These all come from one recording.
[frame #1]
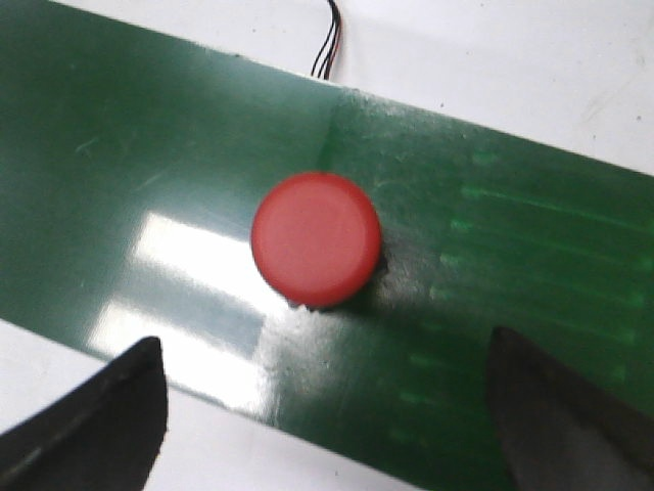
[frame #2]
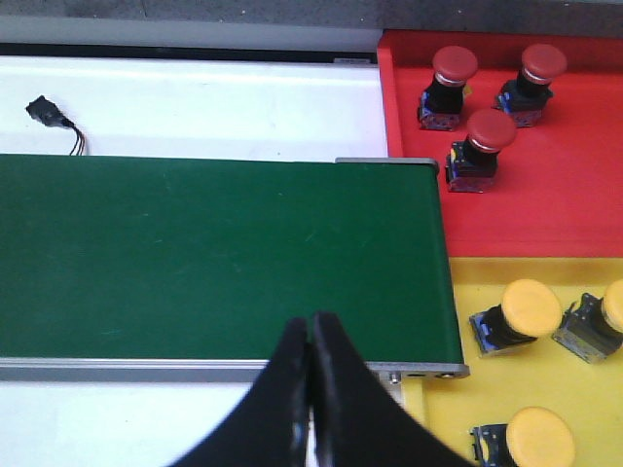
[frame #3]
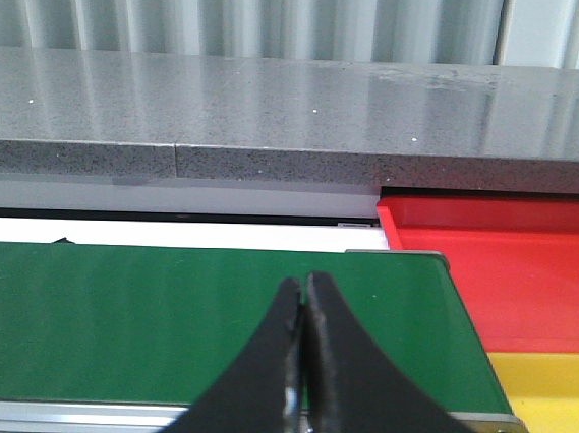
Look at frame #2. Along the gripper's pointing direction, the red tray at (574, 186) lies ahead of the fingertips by 13 in.
